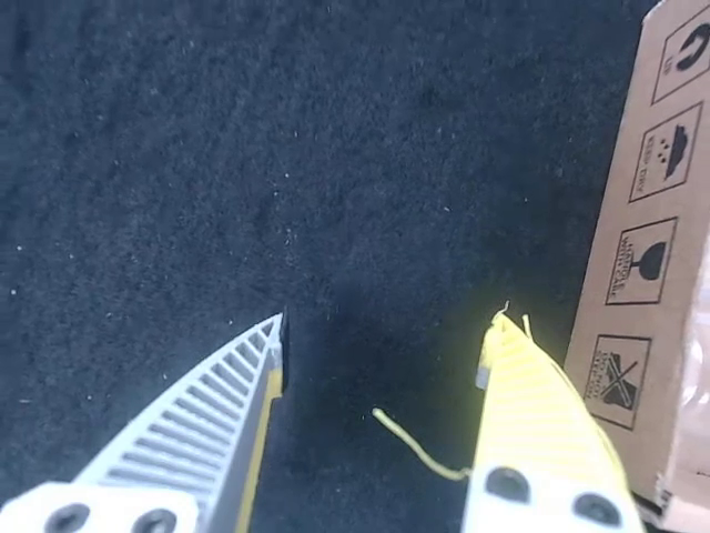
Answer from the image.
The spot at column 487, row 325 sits 15.9 centimeters from the camera.
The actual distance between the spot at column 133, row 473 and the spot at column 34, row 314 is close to 8.7 centimeters.
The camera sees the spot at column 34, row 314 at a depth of 14.7 centimeters.
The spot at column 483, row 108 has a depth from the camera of 16.7 centimeters.
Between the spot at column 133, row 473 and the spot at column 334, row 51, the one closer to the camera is the spot at column 133, row 473.
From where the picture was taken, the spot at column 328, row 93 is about 16.2 centimeters away.
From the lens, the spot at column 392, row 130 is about 16.3 centimeters away.
